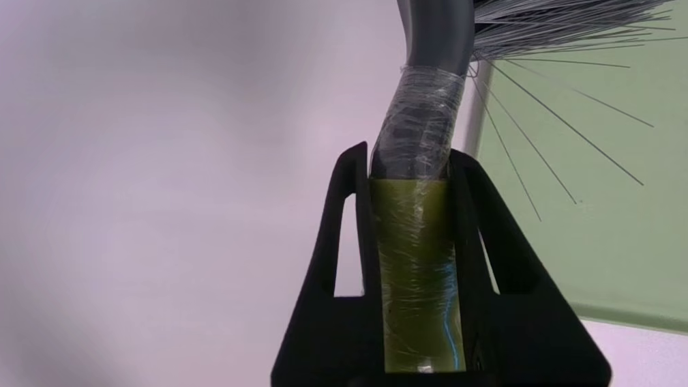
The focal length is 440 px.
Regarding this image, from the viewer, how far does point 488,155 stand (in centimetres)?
32.1

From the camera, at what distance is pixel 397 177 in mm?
113

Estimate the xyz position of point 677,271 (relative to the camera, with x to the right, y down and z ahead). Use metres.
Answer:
(0.257, 0.060, 0.322)

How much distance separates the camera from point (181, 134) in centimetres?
33.6

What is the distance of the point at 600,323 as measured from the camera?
33.3cm

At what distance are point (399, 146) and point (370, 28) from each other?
231mm

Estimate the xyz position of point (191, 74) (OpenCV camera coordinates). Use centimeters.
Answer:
(-11.2, -8.9, 33.0)

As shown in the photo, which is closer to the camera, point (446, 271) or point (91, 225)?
point (446, 271)

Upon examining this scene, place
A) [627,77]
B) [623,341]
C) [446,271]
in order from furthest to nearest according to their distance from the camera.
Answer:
1. [623,341]
2. [627,77]
3. [446,271]

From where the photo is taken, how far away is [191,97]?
13.09 inches

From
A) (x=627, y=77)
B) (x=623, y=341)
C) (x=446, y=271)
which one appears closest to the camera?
(x=446, y=271)

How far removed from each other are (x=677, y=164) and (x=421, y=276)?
308mm

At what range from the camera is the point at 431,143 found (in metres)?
0.113

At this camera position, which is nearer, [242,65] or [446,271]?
[446,271]

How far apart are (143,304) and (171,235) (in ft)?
0.194

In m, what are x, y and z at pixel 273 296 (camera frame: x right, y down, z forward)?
(-0.053, 0.079, 0.347)

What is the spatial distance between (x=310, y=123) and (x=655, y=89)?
0.258 metres

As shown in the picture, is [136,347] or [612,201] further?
[136,347]

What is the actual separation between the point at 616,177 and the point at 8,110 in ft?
1.509

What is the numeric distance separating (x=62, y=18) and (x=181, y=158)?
134mm

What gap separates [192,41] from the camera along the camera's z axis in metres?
0.327

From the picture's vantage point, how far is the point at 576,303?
0.330 meters

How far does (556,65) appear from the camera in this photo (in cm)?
30.9
